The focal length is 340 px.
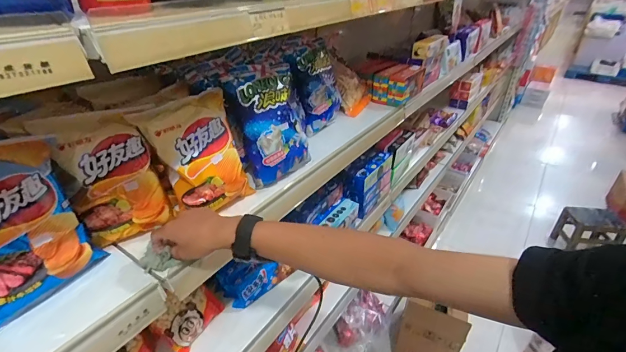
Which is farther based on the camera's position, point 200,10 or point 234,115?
point 234,115

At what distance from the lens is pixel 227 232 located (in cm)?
46.4

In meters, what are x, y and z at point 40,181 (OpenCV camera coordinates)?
(-0.361, 0.008, 0.448)

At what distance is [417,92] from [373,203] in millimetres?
420

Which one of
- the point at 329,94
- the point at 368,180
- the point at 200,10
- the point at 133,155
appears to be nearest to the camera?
the point at 200,10

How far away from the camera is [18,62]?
279 mm

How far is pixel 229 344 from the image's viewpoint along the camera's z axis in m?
0.78

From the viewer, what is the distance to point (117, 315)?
1.486 feet

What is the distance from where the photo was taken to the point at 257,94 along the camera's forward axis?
63.4 centimetres

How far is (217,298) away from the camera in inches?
33.54

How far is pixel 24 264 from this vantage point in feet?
1.39

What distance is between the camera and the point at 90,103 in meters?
0.57

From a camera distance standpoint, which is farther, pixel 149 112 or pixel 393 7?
pixel 393 7

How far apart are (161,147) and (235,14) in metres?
0.24

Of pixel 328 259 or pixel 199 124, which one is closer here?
pixel 328 259

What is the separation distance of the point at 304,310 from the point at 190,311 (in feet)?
1.58

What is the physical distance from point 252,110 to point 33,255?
0.39 meters

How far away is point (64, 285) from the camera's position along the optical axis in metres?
0.46

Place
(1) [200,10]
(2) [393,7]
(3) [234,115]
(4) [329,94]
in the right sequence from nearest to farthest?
(1) [200,10] < (3) [234,115] < (2) [393,7] < (4) [329,94]

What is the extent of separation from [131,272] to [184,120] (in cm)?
25.3

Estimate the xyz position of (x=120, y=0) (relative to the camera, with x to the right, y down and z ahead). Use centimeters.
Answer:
(-21.4, -19.6, 37.7)

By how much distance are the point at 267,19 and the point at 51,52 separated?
28.3 cm

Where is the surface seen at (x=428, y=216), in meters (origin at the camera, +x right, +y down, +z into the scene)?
(0.666, 0.232, 1.957)
